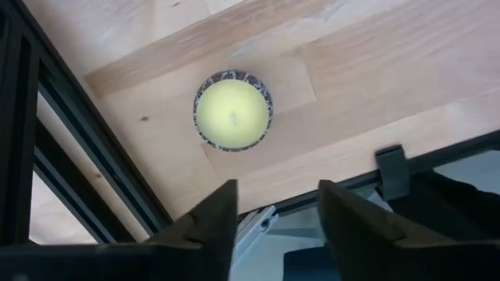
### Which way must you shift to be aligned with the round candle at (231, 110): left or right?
The round candle at (231, 110) is positioned to the gripper's left.

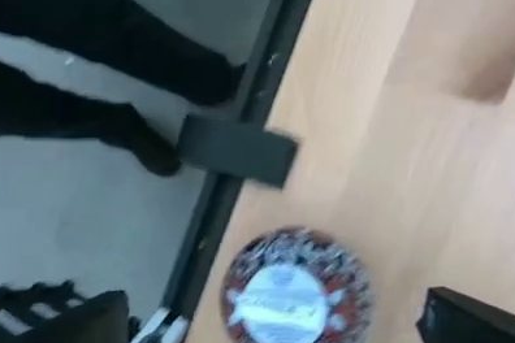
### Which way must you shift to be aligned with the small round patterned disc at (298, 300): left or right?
The small round patterned disc at (298, 300) is positioned to the gripper's right.

